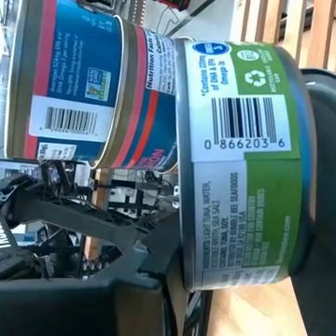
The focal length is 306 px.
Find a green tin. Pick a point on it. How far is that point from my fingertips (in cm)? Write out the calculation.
Where the fingertips would meet: at (241, 219), depth ≈ 10.9 cm
Green tin: at (239, 159), depth ≈ 7.5 cm
Forward = object depth - fingertip depth = 7.5 - 10.9 = -3.4 cm
Right of the fingertips ≈ -0.4 cm
Down from the fingertips ≈ -2.1 cm
Total distance = sqrt(forward^2 + right^2 + down^2) = sqrt((-3.4)^2 + (-0.4)^2 + (-2.1)^2) = 4.0 cm
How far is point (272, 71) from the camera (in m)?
0.083
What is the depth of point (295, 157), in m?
0.076
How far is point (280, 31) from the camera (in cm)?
24.8
